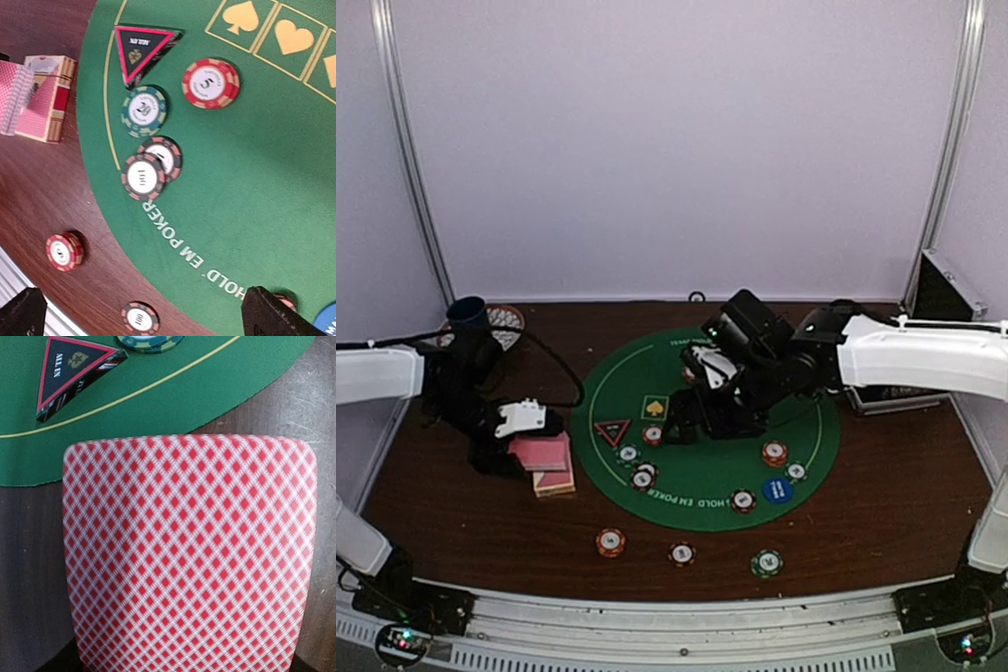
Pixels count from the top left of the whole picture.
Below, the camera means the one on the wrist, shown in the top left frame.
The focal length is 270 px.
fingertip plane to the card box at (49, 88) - 20.1 cm
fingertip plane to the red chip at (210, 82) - 13.7 cm
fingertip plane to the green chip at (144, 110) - 15.7 cm
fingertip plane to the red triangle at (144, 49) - 17.4 cm
